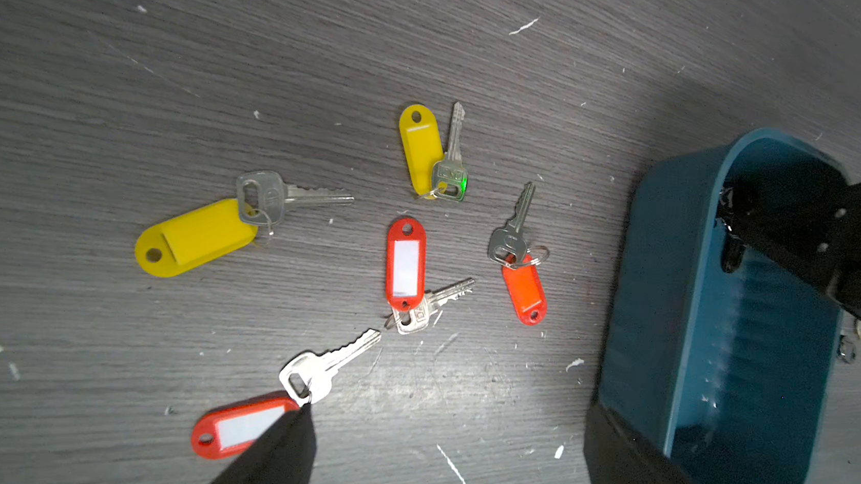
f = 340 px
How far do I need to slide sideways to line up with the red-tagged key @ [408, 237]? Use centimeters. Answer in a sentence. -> Compared with the fingertips, the red-tagged key @ [408, 237] sits off to the side by 1.8 centimeters to the left.
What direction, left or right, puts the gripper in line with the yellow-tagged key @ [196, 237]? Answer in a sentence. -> From the hand's current position, the yellow-tagged key @ [196, 237] is to the left.
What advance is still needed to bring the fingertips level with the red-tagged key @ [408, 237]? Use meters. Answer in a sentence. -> Ignoring sideways offset, the red-tagged key @ [408, 237] is ahead of the fingertips along the tool axis by 0.111 meters.
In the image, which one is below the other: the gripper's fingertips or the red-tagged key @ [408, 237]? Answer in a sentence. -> The gripper's fingertips appear below the red-tagged key @ [408, 237] in the image.
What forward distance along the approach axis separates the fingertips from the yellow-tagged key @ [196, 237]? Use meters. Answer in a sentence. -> Along the gripper's pointing direction, the yellow-tagged key @ [196, 237] lies ahead of the fingertips by 0.077 meters.
